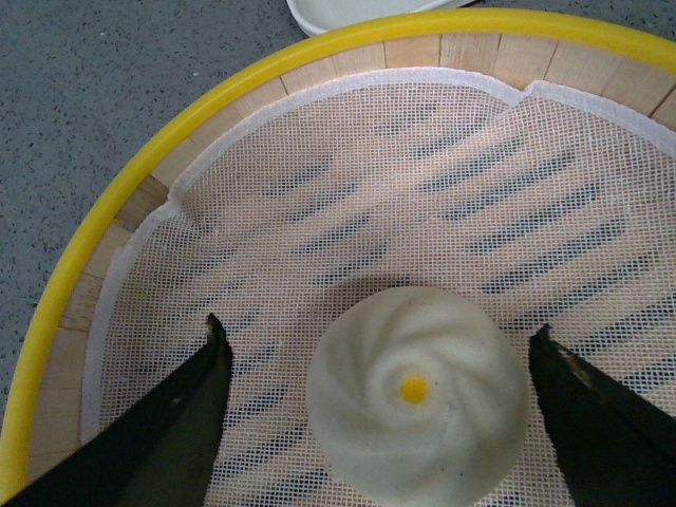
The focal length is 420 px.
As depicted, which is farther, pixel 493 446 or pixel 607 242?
pixel 607 242

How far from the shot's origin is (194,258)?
0.154 m

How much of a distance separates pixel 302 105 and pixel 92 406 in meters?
0.118

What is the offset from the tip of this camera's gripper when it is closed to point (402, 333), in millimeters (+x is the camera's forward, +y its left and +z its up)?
(1, -7, 3)

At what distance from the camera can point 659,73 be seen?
0.114 m

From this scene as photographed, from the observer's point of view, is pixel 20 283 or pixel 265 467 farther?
pixel 20 283

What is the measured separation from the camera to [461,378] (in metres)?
0.095

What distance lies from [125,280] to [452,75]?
0.129m

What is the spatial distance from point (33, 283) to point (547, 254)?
22.9 centimetres

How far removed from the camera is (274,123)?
0.482 feet

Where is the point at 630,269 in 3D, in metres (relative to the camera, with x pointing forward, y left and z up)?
(0.129, -0.090, -0.003)

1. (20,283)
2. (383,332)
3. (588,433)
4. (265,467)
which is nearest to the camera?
(588,433)

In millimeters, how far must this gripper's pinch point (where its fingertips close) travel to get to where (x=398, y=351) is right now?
6

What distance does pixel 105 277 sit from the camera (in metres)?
0.133

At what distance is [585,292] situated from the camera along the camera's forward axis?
0.129m

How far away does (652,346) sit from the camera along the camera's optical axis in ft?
0.396

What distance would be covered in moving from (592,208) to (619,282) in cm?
2.5

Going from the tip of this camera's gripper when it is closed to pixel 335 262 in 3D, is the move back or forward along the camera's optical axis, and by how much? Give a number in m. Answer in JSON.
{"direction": "forward", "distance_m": 0.046}

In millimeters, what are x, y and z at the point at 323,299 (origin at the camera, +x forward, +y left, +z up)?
(144, 5, -14)

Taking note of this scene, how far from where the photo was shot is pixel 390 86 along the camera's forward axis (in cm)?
14.6

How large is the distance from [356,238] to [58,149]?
0.614 ft

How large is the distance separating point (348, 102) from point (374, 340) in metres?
0.088

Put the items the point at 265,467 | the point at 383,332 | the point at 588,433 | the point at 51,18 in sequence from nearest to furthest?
the point at 588,433, the point at 383,332, the point at 265,467, the point at 51,18

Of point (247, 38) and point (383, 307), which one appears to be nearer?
point (383, 307)

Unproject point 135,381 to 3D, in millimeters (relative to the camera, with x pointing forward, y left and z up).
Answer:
(139, 67, -41)

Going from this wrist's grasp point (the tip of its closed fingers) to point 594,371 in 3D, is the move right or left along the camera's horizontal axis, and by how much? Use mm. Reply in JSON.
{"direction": "right", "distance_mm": 42}

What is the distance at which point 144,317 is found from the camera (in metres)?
0.144
